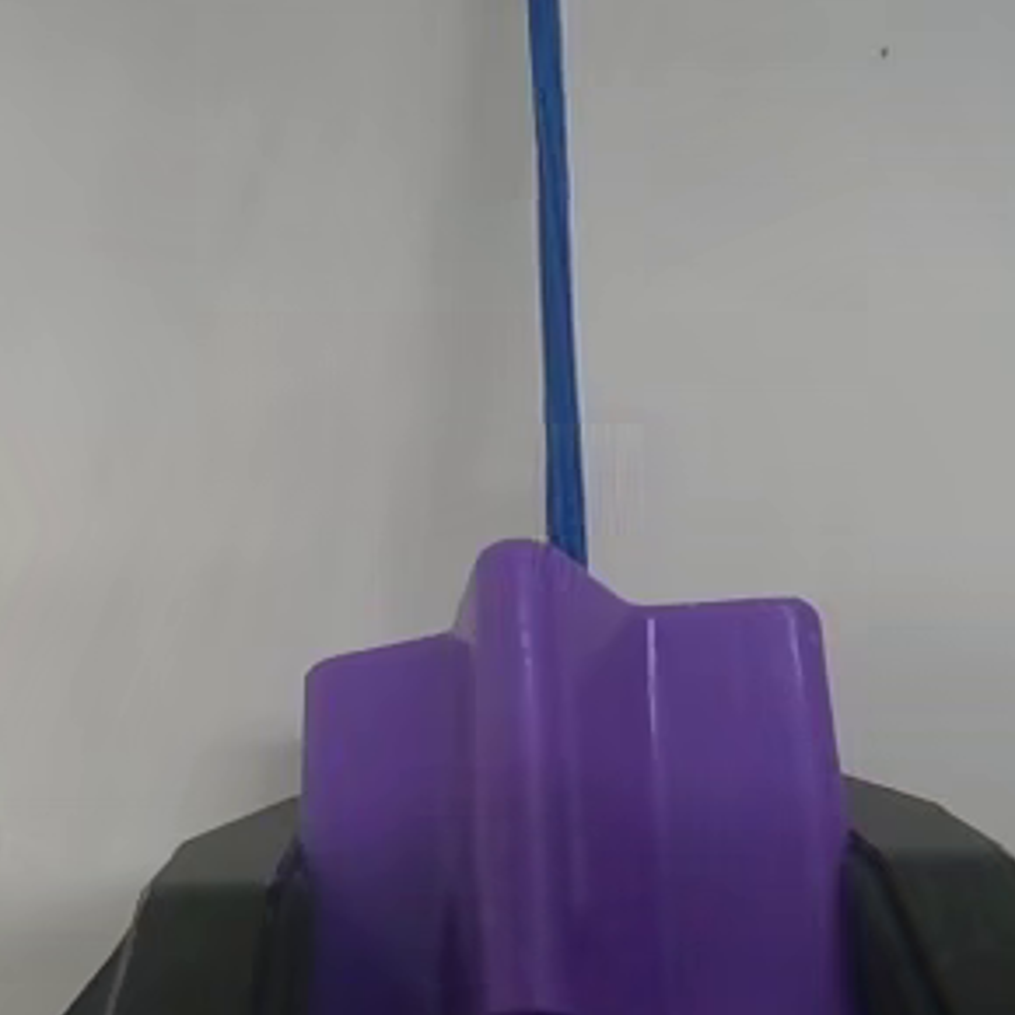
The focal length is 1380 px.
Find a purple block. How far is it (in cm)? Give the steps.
Pixel: (572, 799)
Edges: (302, 833), (845, 833)
Size in the image = 845 - 302 = 543 px
True size ~ 3.2 cm
Distance = focal length * true size / size in the image = 1380 * 3.2 / 543 = 8.1 cm
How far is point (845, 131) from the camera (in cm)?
12.4
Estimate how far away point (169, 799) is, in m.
0.112
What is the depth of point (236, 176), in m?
0.129
